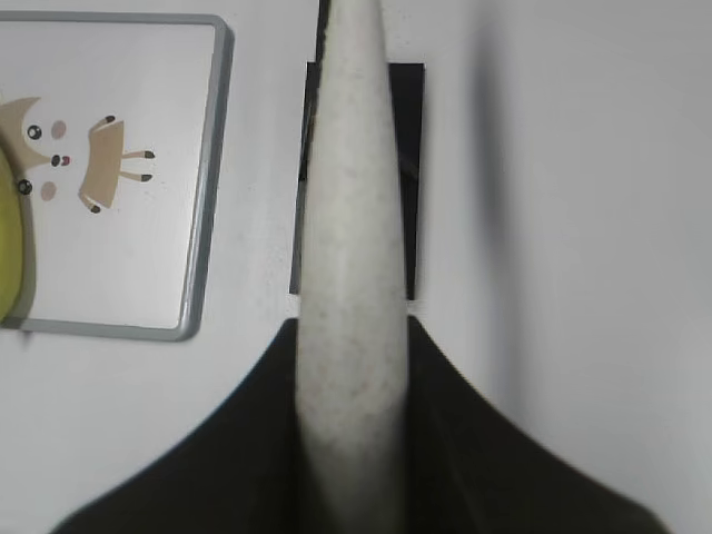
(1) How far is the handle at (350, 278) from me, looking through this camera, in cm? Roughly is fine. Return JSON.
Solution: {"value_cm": 9}
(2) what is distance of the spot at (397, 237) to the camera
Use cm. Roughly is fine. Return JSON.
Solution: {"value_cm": 9}
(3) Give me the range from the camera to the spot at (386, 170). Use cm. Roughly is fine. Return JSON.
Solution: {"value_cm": 9}
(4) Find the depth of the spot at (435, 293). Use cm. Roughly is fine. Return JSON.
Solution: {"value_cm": 34}
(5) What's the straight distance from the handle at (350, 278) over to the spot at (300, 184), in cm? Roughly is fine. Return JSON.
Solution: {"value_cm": 27}
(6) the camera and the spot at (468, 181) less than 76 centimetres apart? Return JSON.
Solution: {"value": true}
